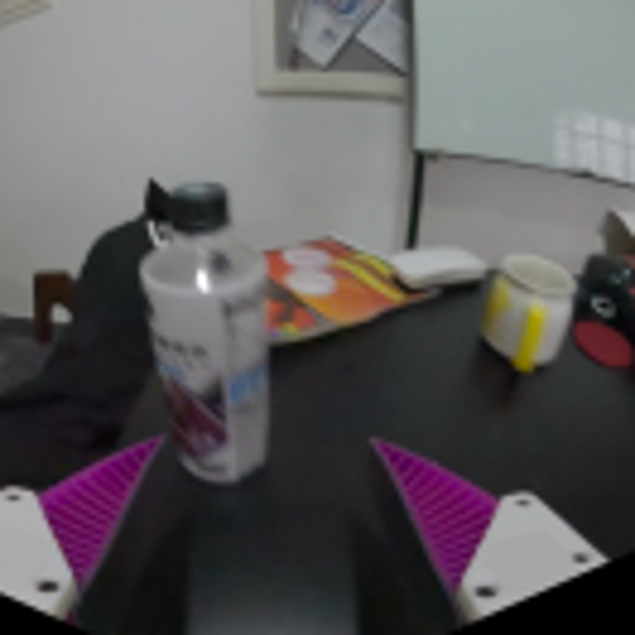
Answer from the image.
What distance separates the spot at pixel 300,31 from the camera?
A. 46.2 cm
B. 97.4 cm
B. 97.4 cm
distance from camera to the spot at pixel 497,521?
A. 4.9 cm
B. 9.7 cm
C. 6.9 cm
B. 9.7 cm
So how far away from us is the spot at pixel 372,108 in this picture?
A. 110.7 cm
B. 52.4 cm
A. 110.7 cm
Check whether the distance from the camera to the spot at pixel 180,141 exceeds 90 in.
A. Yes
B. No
B. No
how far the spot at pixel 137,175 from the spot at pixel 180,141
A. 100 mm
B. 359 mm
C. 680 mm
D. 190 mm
D. 190 mm
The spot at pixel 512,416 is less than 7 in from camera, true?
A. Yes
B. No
B. No
